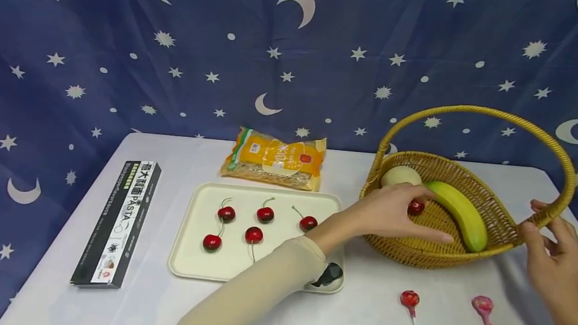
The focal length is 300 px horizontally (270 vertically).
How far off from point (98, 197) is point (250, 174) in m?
0.306

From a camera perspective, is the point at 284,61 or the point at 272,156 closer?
the point at 284,61

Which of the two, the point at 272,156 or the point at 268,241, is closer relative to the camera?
the point at 268,241

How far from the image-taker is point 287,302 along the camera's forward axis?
0.477 m

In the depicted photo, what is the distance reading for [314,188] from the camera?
0.637m

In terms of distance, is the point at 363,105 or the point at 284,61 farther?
the point at 363,105

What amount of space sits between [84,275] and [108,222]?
104 millimetres

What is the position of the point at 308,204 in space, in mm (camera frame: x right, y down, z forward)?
(38, 94, 614)

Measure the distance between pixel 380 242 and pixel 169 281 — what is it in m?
0.369

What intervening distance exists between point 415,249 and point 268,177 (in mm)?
314

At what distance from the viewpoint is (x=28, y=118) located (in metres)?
0.499

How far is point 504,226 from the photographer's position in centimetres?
54.8

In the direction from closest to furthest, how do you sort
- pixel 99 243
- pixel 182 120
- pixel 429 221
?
pixel 99 243, pixel 429 221, pixel 182 120

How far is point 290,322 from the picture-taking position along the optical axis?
459 mm

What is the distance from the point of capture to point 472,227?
567 mm

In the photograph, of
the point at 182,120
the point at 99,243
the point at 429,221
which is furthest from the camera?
the point at 182,120

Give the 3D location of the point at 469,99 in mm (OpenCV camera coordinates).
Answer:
(351, -137, 617)

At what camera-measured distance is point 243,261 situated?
52.7cm

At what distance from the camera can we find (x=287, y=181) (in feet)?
2.123

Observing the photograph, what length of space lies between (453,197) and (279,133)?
0.396 metres

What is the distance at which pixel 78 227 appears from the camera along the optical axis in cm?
53.7

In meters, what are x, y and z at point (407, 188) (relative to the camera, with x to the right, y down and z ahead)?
(0.180, 0.044, 0.472)

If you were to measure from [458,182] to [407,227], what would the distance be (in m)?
0.282
